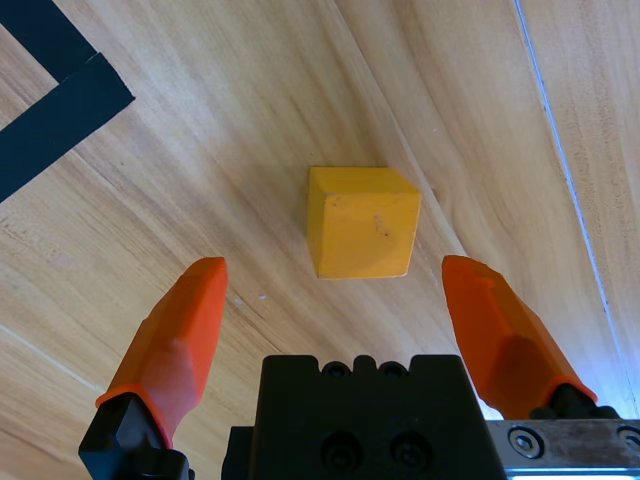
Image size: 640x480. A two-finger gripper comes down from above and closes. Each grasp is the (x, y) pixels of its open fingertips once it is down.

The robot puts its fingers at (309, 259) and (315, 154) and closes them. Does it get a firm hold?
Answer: Yes

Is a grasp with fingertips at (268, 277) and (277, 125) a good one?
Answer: No

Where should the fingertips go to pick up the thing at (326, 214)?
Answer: [[268, 249], [438, 172]]

